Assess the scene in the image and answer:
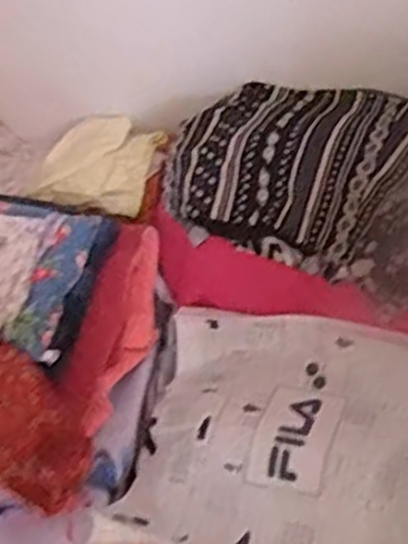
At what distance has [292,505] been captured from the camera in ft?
2.872

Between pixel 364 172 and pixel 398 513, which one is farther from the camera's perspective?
pixel 364 172

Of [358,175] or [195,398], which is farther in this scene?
[195,398]

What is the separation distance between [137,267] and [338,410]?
35.0 centimetres

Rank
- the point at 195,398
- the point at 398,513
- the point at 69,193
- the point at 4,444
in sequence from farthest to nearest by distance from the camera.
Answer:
the point at 69,193, the point at 195,398, the point at 4,444, the point at 398,513

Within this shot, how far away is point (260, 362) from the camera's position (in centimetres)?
104.8

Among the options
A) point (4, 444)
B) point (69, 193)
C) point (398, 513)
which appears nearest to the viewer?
point (398, 513)

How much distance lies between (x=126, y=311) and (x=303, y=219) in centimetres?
29.9

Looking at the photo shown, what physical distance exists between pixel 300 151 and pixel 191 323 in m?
0.320

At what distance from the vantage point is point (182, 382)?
3.529 feet

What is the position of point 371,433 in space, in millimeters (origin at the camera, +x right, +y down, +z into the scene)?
(201, 190, 896)

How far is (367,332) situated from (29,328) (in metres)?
0.444

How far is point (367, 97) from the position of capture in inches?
40.66

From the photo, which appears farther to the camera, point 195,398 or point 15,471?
point 195,398

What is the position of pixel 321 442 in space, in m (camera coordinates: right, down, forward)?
(0.142, 0.201, 0.905)

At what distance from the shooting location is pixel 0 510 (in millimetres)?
990

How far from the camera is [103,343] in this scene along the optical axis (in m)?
1.032

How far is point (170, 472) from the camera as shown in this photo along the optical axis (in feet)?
3.168

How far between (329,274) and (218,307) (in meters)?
0.209

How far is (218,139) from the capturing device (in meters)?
1.018

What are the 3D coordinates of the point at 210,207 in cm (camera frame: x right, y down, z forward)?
(0.9, -8.7, 97.6)

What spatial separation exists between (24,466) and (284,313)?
0.390 meters

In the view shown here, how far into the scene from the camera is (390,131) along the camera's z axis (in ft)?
3.123
